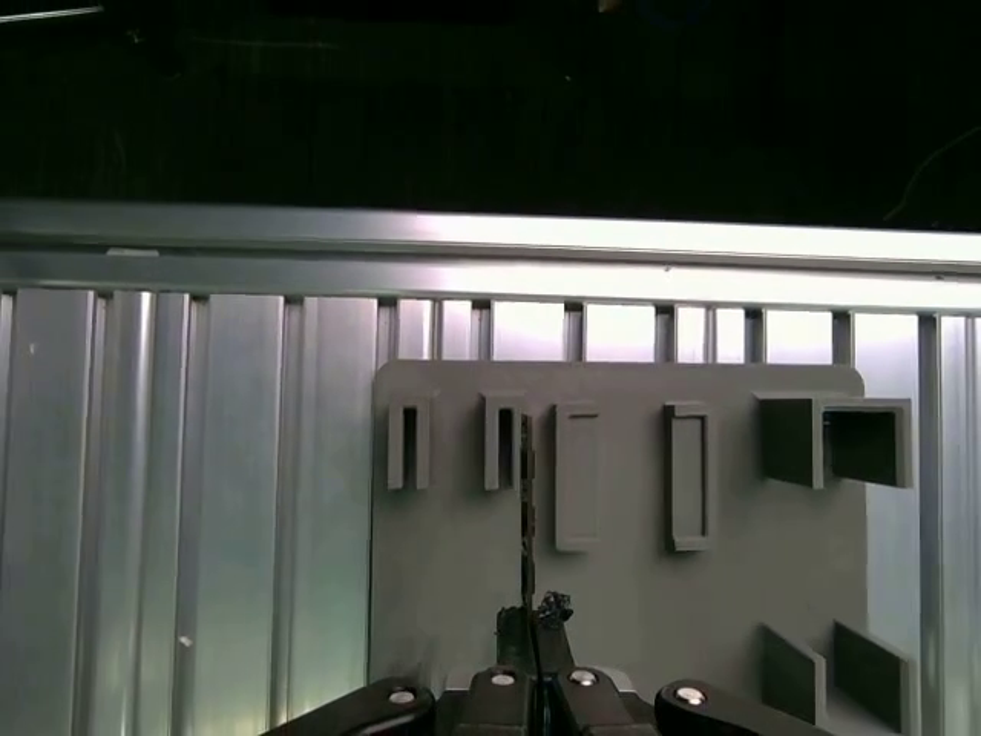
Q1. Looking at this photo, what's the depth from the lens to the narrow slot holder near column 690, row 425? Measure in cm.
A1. approx. 24.4 cm

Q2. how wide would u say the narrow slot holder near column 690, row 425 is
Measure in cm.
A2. approx. 2.0 cm

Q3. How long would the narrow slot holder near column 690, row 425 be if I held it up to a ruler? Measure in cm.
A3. approx. 5.9 cm

